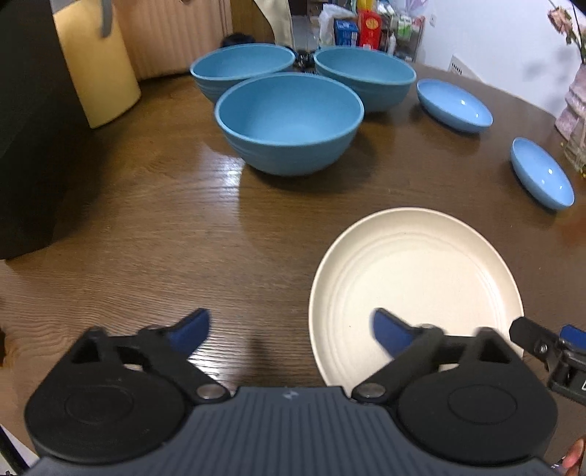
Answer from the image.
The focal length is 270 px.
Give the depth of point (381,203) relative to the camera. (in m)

about 0.279m

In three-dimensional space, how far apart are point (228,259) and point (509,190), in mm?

about 388mm

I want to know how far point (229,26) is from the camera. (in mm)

about 440mm

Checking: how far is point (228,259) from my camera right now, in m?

about 0.246m

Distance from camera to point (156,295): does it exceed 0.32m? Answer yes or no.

no

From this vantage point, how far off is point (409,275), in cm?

about 23.0cm

